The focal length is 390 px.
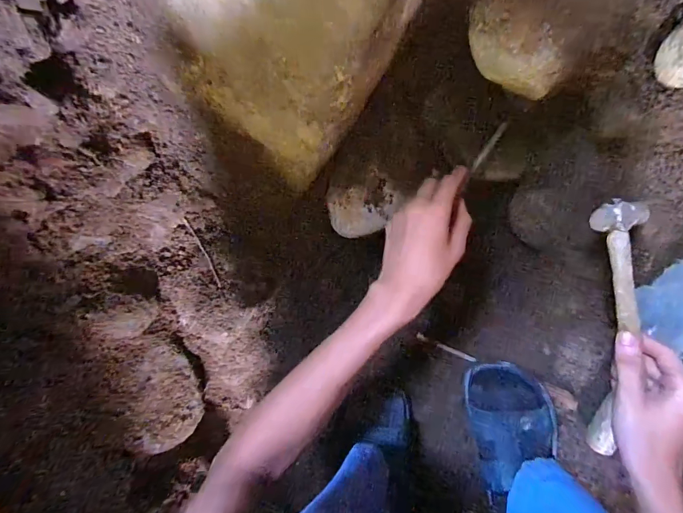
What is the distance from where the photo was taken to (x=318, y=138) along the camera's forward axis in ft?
1.324

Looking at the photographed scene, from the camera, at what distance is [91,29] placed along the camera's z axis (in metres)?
0.402

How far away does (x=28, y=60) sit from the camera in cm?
35.0

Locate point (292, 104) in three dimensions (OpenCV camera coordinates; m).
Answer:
(-0.048, -0.148, 0.376)

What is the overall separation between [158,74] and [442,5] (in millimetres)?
316

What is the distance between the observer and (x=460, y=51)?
405 millimetres

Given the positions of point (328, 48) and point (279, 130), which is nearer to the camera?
point (328, 48)

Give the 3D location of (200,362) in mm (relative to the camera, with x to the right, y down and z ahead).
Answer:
(-194, 146, 542)

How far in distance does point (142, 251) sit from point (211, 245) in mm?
80

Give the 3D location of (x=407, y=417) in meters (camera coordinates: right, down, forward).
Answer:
(0.096, 0.230, 0.557)

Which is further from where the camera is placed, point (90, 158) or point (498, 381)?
point (498, 381)

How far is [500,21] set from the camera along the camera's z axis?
1.124ft

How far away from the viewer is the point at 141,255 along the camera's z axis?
48.0 cm

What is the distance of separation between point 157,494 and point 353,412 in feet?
0.926

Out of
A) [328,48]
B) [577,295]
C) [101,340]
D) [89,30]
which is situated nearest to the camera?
[328,48]

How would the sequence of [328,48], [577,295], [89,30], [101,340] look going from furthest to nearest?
1. [577,295]
2. [101,340]
3. [89,30]
4. [328,48]

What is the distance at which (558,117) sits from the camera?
0.437 meters

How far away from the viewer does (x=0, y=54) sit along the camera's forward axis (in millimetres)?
325

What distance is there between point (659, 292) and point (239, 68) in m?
0.523

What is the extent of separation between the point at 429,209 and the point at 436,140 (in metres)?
0.121

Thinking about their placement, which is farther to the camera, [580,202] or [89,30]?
[580,202]

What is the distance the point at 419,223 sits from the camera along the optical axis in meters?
0.376

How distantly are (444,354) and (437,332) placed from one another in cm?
3.3
